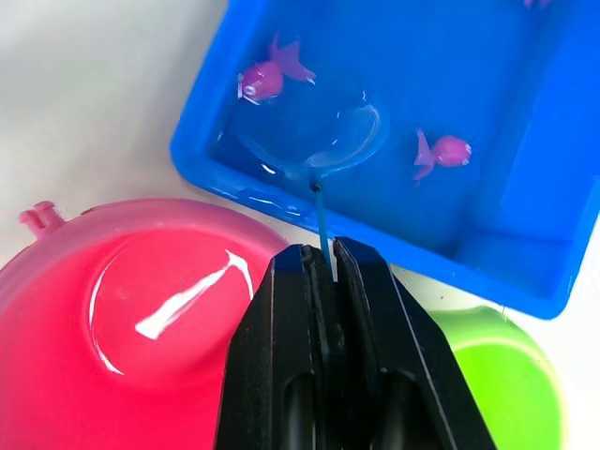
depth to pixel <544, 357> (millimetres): 178
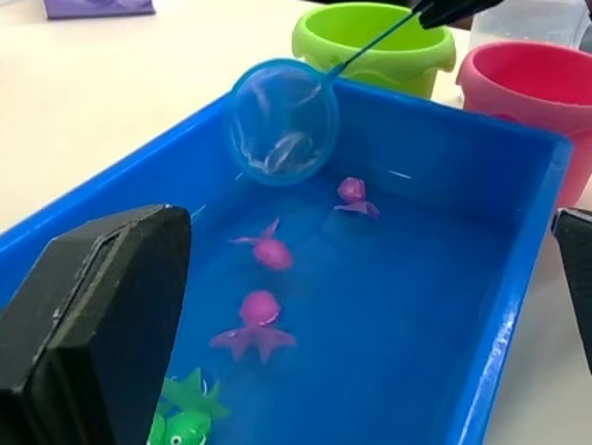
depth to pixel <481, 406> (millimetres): 165
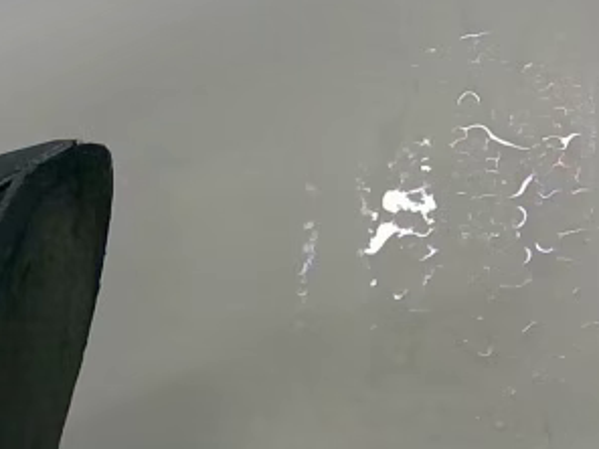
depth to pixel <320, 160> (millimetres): 166
